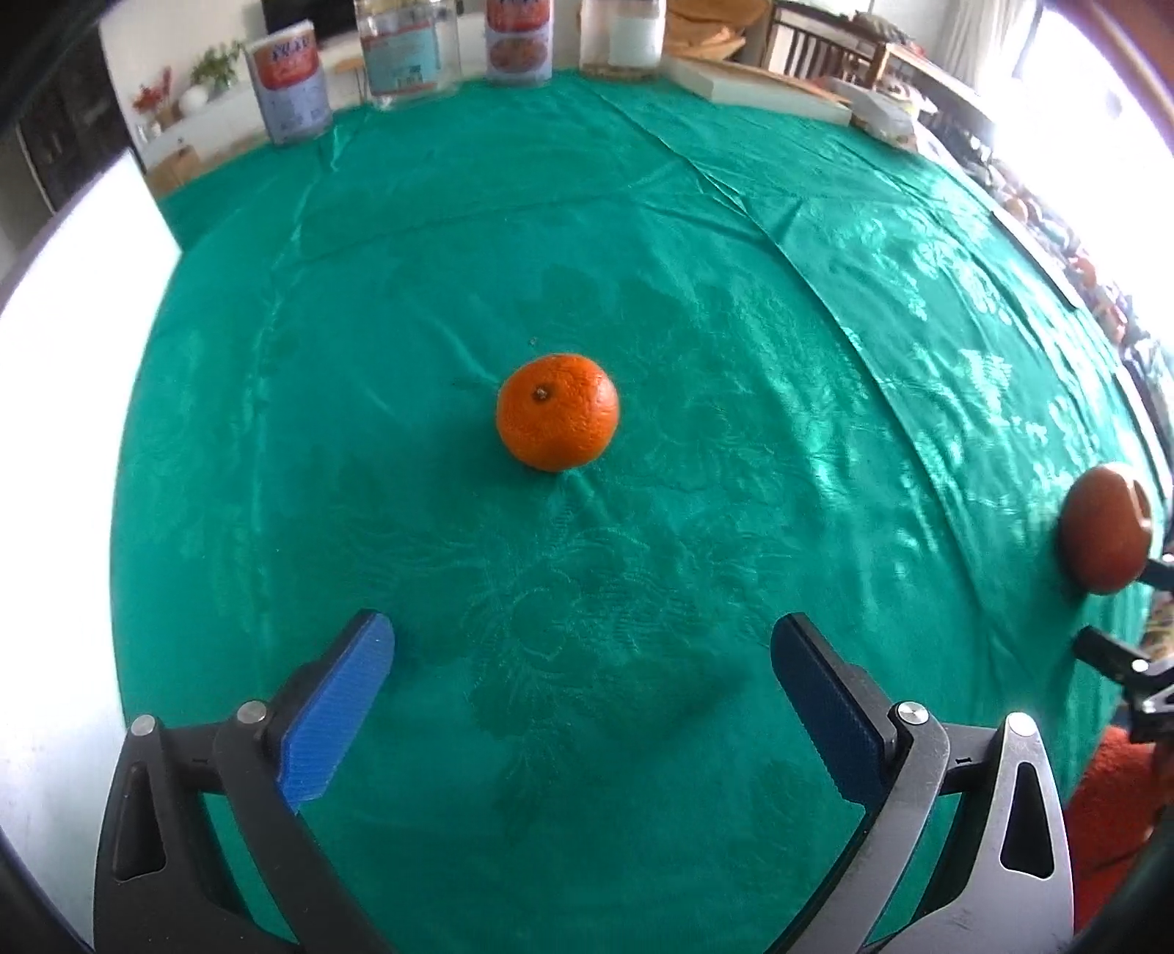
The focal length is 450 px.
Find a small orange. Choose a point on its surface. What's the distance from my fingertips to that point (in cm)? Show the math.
Where the fingertips would meet: at (581, 603), depth ≈ 13.1 cm
Small orange: at (556, 405), depth ≈ 11.5 cm
Forward = object depth - fingertip depth = 11.5 - 13.1 = -1.6 cm
Right of the fingertips ≈ -0.6 cm
Down from the fingertips ≈ -5.5 cm
Straight-line distance = sqrt(forward^2 + right^2 + down^2) = sqrt((-1.6)^2 + (-0.6)^2 + (-5.5)^2) = 5.8 cm
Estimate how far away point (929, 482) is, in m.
0.139
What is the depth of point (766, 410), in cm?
14.7
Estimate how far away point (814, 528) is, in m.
0.130
